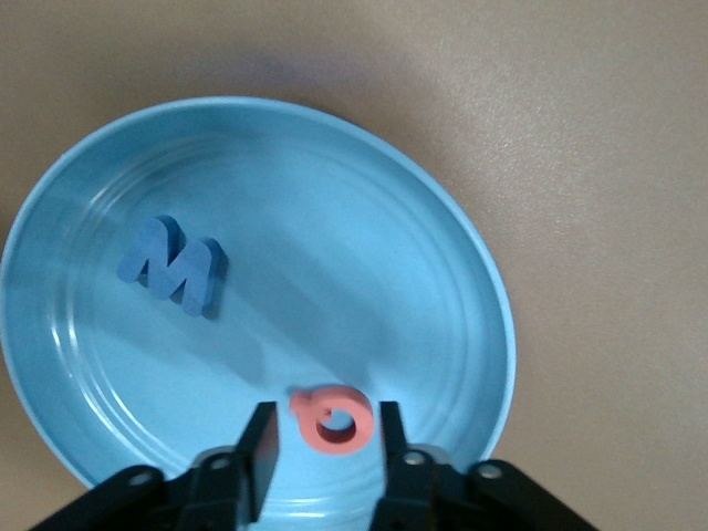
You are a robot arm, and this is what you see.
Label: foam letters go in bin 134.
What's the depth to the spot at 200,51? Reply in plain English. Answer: Its depth is about 148 millimetres.
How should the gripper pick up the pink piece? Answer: Close the jaws gently on its outer sides so that it isn't squashed, then lift it straight up.
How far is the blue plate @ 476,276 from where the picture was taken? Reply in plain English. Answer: Depth: 149 millimetres.
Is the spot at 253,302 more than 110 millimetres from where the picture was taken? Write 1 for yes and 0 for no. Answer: 1
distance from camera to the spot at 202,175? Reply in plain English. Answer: Looks like 158 millimetres.
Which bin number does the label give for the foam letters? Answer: The label says the foam letters go in bin 134.
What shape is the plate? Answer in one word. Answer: Round
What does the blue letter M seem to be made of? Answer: It looks like it is made of foam.
